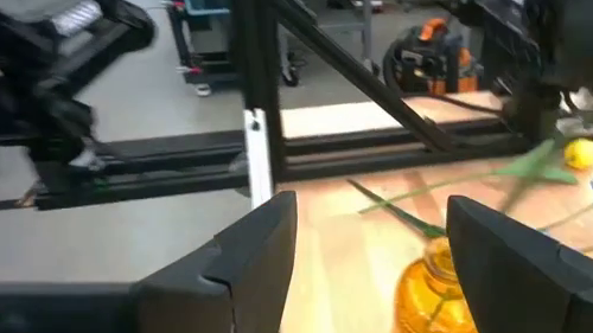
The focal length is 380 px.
In your own frame, how far and which ways do you need to move to touch the green stem at <578, 213>? Reply in plain English. -> Measured from the fingertips in the gripper frame, the green stem at <578, 213> lies 253 millimeters to the right, 167 millimeters down and 268 millimeters forward.
